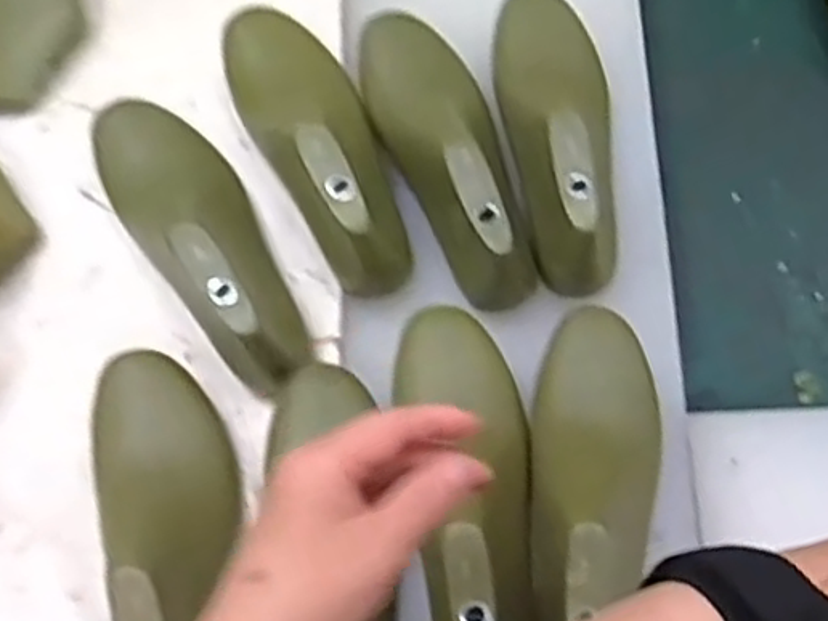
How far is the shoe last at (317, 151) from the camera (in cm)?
63.5
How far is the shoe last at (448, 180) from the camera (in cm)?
65.0
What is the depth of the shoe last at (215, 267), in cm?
62.1
